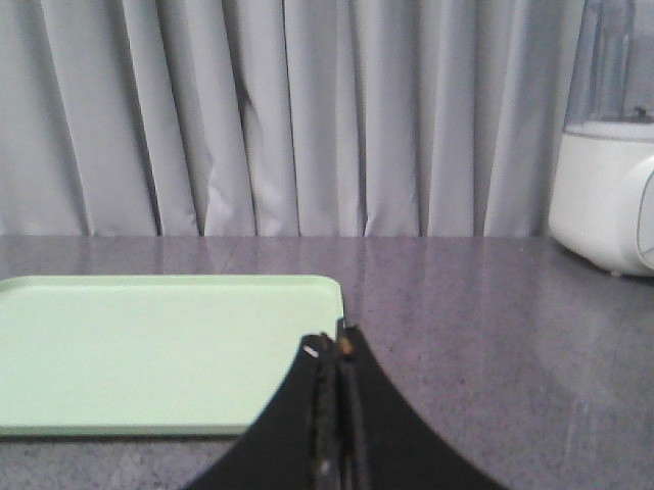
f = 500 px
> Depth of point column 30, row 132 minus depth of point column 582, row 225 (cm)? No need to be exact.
13 centimeters more distance.
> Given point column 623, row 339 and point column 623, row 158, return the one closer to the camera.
Point column 623, row 339 sits closer.
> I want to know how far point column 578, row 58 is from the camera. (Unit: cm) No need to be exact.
69 centimeters.
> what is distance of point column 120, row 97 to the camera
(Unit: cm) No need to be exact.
Approximately 73 centimeters.
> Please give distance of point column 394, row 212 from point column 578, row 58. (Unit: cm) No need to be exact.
It's about 32 centimeters.
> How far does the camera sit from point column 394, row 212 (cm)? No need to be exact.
77 centimeters from the camera.
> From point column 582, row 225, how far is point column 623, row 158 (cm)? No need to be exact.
roughly 9 centimeters
